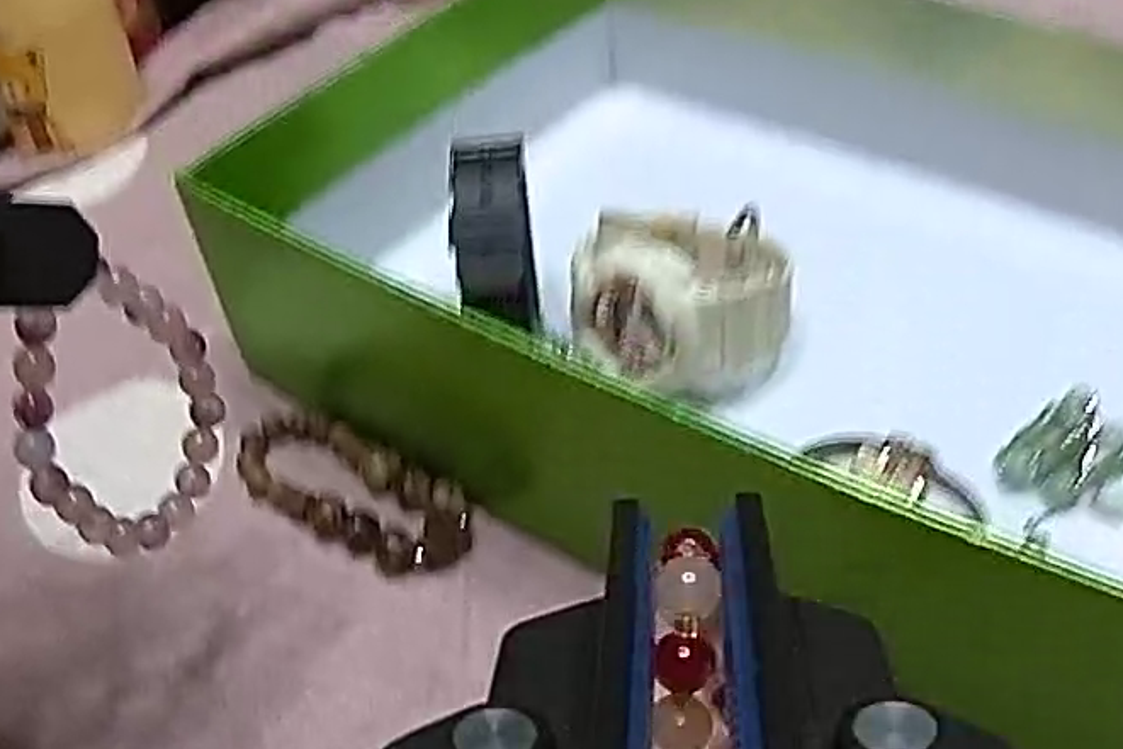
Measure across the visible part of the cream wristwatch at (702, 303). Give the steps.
Actual span ≈ 6.1 cm
Endpoints: (571, 303), (790, 303)
Span in pixels = 790 - 571 = 219 px
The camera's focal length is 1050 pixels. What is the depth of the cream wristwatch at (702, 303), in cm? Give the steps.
Distance = focal length · actual span / span in pixels = 1050 · 6.1 / 219 = 29.2 cm
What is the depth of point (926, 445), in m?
0.271
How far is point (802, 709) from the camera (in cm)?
8.5
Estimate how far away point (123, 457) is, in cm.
28.0
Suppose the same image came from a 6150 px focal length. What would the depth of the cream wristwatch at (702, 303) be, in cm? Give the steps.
Distance = focal length · actual span / span in pixels = 6150 · 6.1 / 219 = 171.3 cm
